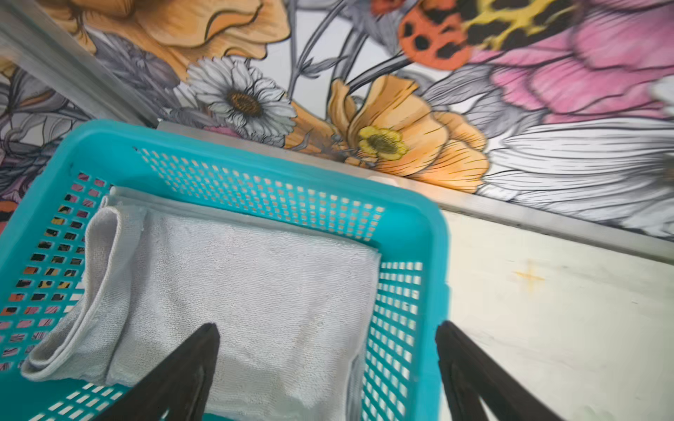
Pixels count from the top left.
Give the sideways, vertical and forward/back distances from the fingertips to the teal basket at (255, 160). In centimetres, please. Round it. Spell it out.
Left by six centimetres, then up by three centimetres, then forward by fourteen centimetres
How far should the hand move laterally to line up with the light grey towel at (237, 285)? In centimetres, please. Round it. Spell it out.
Left by ten centimetres
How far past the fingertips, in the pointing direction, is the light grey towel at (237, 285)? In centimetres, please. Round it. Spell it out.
Fourteen centimetres
